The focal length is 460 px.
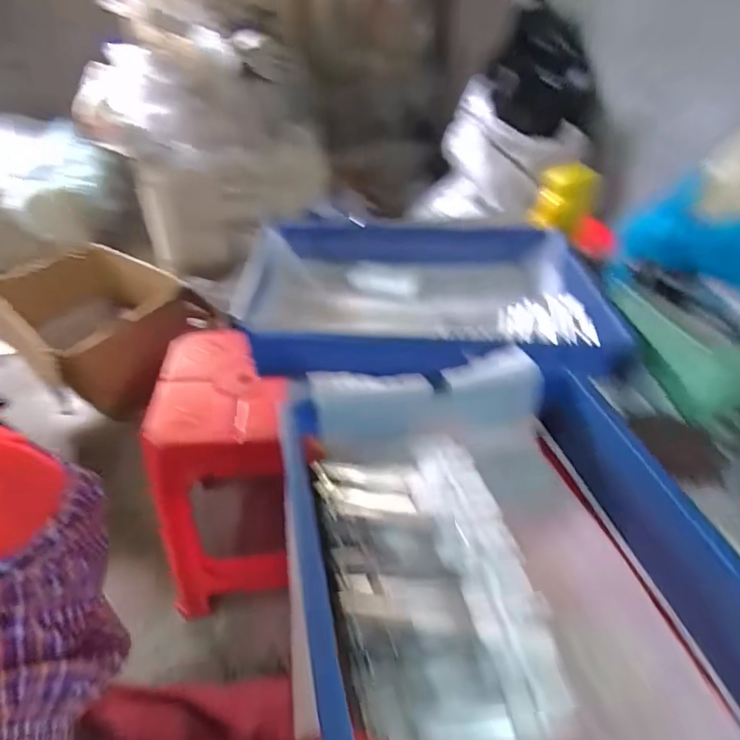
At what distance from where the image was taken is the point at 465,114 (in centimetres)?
92.6

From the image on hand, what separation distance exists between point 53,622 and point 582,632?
1.140ft

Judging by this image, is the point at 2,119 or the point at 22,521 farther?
the point at 2,119

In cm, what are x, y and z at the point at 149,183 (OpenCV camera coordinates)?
(-50.3, -42.7, 105.6)

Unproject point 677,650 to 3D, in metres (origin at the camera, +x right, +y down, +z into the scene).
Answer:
(0.209, 0.191, 0.315)

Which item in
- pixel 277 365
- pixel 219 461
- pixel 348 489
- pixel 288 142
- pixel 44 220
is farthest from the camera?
pixel 44 220

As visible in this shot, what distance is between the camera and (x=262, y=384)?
740 mm

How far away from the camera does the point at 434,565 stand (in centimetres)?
30.2

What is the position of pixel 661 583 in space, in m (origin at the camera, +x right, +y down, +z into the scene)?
(0.223, 0.163, 0.353)

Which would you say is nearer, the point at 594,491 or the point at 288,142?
the point at 594,491

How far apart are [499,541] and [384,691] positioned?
0.373ft

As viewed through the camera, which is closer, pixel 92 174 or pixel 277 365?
pixel 277 365

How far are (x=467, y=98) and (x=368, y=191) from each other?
1.612 feet

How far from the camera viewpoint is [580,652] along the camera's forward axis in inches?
12.04

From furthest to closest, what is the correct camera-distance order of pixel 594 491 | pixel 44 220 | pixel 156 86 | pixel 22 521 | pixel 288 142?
1. pixel 44 220
2. pixel 288 142
3. pixel 156 86
4. pixel 594 491
5. pixel 22 521

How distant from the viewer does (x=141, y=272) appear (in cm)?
111.1

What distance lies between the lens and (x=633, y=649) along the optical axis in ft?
1.024

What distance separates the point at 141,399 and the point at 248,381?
1.432ft

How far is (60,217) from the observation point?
5.192ft

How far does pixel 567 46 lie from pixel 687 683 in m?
1.007

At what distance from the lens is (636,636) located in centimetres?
31.8

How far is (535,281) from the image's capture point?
2.324 ft

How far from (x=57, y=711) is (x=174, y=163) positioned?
109.2 centimetres
